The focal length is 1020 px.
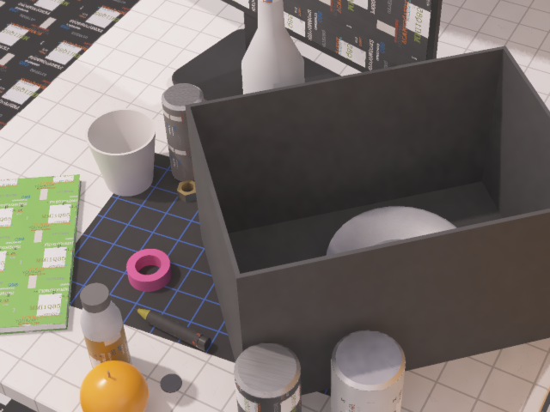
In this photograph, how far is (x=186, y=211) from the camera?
132.4 cm

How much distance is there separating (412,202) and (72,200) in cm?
44.0

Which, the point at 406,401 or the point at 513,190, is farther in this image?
the point at 513,190

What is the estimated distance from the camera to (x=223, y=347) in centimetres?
117.3

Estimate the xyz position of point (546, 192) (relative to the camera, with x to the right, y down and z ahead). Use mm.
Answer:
(305, -15, 1148)

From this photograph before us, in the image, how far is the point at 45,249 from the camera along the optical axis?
4.165 feet

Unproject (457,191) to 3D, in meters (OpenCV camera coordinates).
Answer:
(0.238, -0.018, 1.330)

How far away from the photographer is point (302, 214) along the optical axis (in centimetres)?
130.0

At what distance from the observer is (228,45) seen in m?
1.553

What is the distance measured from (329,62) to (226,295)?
0.550m

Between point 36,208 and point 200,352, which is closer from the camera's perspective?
point 200,352

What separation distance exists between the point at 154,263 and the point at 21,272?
16.2 cm

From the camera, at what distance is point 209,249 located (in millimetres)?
1205

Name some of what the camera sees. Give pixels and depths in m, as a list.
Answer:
- cup [121,139]: 1.362 m

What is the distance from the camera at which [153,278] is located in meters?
1.223

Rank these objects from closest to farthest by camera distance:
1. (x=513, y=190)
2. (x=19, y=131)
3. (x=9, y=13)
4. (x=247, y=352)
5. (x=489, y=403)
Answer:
(x=247, y=352) < (x=489, y=403) < (x=513, y=190) < (x=19, y=131) < (x=9, y=13)

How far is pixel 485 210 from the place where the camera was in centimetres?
130.5

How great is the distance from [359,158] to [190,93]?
22.8 centimetres
